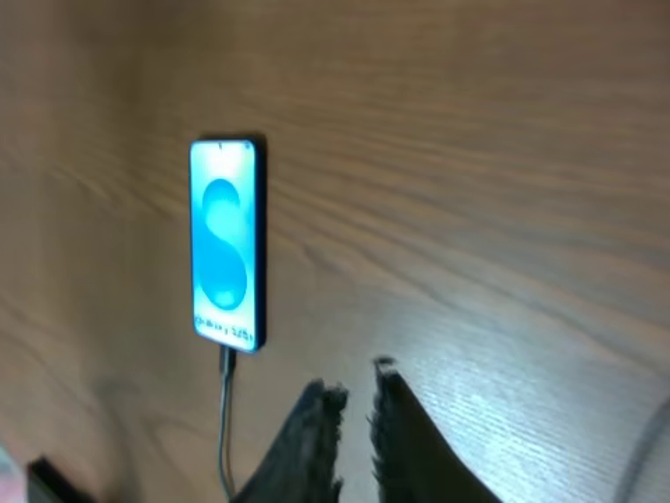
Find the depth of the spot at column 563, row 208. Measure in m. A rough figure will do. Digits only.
0.21
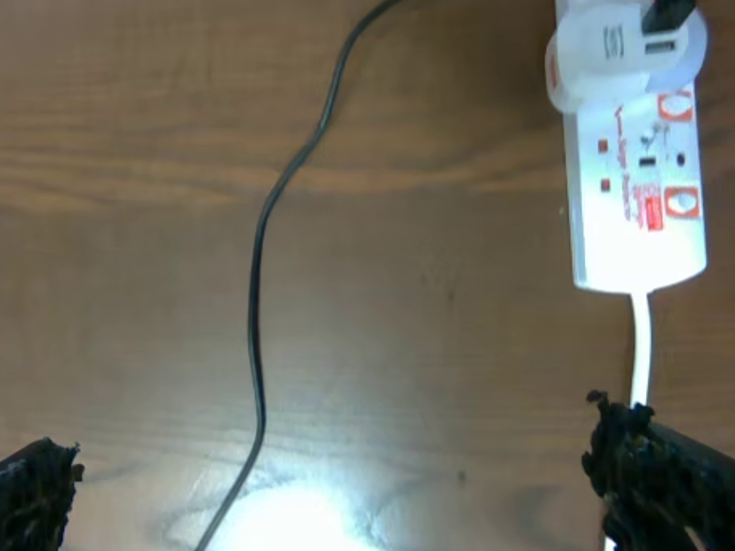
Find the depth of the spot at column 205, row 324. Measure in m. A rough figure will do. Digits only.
0.34
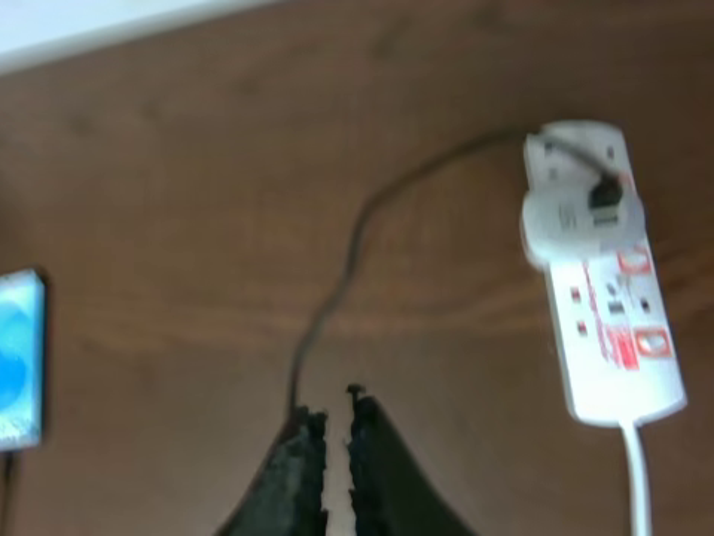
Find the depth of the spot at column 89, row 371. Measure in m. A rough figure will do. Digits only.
0.42
